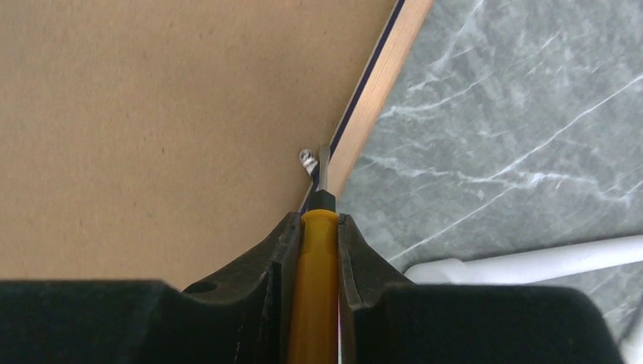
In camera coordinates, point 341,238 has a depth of 11.1 cm.
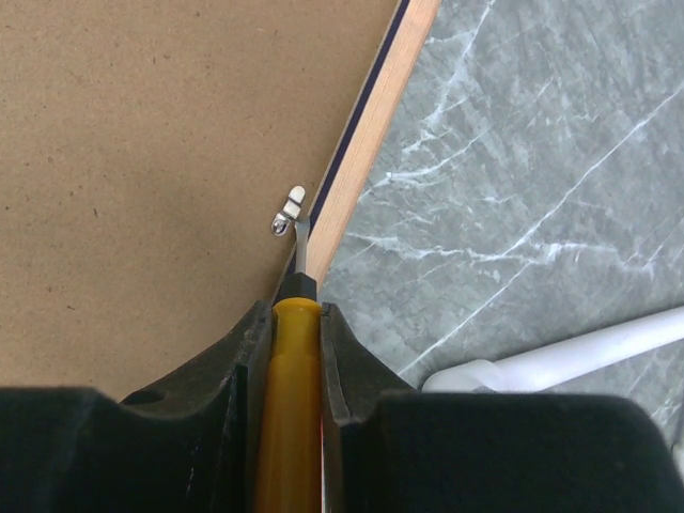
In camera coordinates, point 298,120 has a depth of 19.1 cm.
